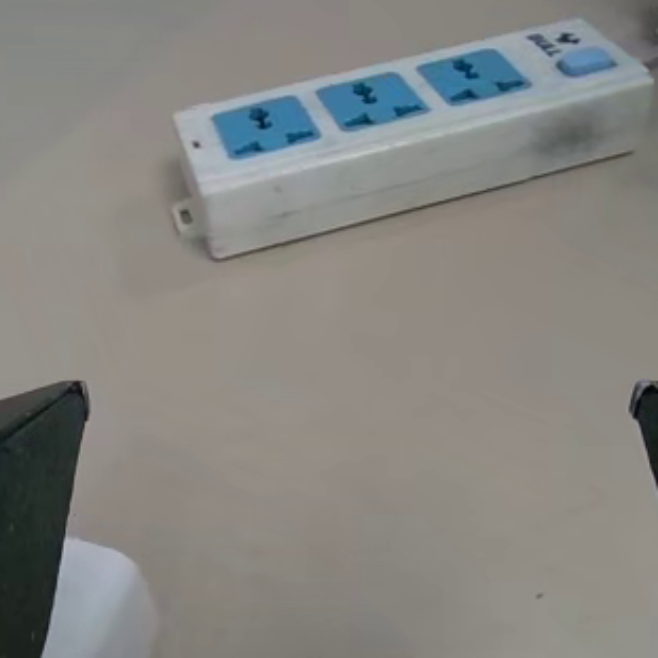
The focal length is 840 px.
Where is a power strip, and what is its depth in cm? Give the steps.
Pixel: (303, 159)
Edges: (189, 187), (648, 72)
Apparent size = sqrt((648 - 189)^2 + (187 - 72)^2) = 473 px
Real size: about 17.4 cm
Depth = focal length * real size / apparent size = 840 * 17.4 / 473 = 30.9 cm
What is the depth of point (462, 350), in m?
0.269
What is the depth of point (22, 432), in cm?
8.1
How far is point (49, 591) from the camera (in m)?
0.089
